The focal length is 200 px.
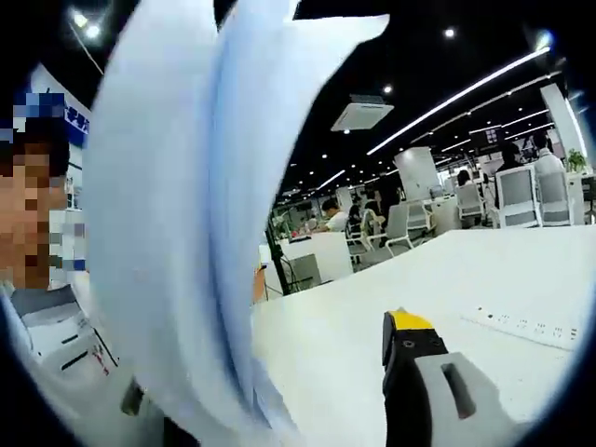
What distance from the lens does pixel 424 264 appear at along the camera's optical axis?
52.0 centimetres

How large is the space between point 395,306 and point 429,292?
3.63 inches

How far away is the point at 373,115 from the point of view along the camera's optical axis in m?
2.892

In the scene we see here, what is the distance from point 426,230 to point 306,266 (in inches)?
86.52

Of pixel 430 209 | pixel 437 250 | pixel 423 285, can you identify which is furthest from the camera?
pixel 430 209

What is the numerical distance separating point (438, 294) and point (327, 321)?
25.7 centimetres

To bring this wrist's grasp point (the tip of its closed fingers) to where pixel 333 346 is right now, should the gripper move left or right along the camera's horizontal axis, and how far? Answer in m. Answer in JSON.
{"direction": "right", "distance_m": 0.051}

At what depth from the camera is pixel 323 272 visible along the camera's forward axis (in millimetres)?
2098

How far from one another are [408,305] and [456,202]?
11.227ft

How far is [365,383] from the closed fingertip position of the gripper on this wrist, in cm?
17.9

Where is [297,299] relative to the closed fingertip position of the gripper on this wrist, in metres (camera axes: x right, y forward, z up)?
(-0.014, 0.443, -0.168)

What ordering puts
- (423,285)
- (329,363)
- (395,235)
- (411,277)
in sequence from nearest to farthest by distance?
1. (329,363)
2. (423,285)
3. (411,277)
4. (395,235)

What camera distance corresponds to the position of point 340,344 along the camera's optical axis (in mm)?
296

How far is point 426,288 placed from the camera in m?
0.377

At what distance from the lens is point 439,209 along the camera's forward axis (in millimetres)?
2743

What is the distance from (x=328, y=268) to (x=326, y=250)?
20.9cm

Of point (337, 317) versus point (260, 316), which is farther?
point (260, 316)

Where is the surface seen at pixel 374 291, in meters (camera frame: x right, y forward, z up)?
(0.203, 0.472, -0.174)

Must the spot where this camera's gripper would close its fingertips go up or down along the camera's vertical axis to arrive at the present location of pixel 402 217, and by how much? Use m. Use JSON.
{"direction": "up", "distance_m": 0.155}

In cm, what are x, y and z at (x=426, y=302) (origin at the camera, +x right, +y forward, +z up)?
(26.9, 32.3, -15.9)

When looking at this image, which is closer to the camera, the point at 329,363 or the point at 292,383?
the point at 292,383

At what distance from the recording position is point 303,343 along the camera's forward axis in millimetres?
329

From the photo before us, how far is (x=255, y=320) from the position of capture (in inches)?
18.75

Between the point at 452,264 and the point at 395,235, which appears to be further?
the point at 395,235

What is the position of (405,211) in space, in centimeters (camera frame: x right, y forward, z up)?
(122.9, 200.9, 16.5)

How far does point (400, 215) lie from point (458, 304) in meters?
2.031

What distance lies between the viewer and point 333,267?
2126 mm
